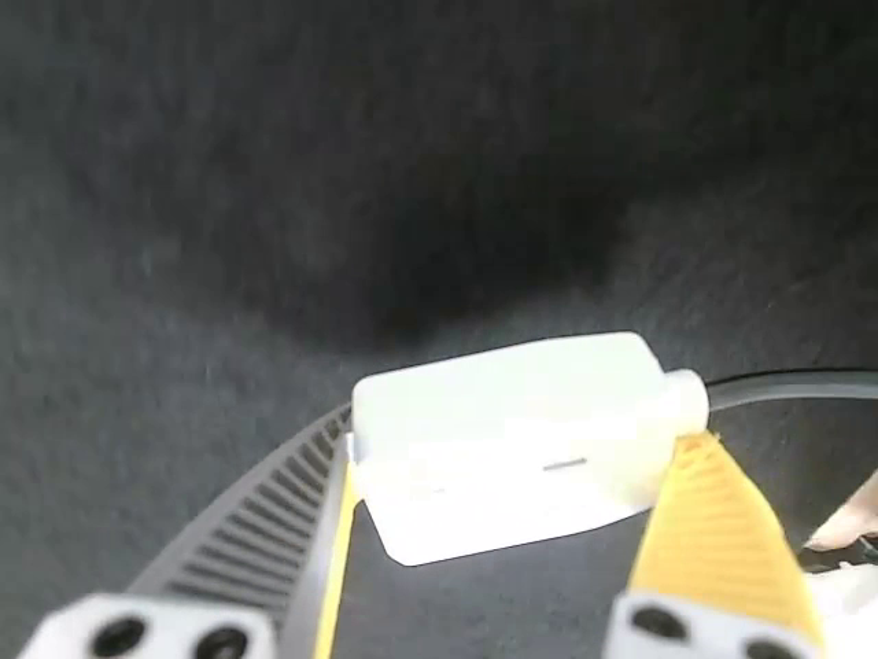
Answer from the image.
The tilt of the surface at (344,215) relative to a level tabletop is 0 degrees.
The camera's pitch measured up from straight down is 34 degrees.
